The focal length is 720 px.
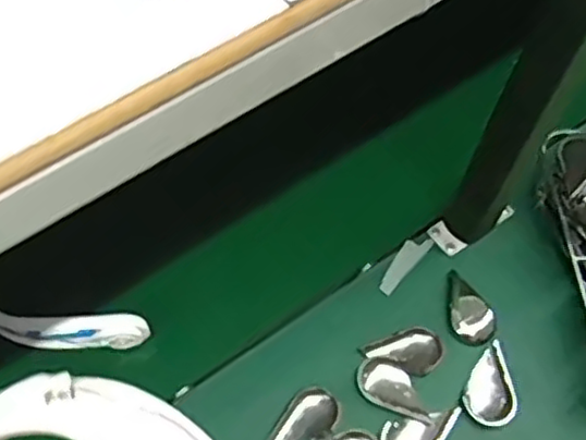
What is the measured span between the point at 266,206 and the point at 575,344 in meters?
0.365

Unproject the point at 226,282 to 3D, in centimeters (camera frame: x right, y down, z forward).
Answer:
(-8.2, 7.7, 86.6)

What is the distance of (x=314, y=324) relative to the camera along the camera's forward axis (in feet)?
2.483

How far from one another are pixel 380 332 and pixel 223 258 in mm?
213

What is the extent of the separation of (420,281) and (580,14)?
0.330 metres

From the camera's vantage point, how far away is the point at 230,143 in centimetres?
80.7

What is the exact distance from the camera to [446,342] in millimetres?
763

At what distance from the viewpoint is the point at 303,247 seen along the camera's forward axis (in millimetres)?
861

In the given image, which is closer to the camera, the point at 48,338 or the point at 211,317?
the point at 48,338

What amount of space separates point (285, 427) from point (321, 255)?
231 mm

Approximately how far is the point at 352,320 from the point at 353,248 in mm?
119

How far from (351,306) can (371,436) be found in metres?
0.143

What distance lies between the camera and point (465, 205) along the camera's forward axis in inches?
31.83

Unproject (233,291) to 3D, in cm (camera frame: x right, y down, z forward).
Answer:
(-7.3, 8.8, 87.2)

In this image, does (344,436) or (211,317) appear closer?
(344,436)

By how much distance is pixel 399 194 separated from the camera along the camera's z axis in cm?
81.7

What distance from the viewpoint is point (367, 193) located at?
82.3 cm

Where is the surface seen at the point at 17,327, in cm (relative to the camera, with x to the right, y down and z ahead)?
(-29.4, 11.5, 74.1)

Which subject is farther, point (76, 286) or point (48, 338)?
point (76, 286)

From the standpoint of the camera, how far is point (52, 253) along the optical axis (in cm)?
79.0

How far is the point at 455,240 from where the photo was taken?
0.829 metres
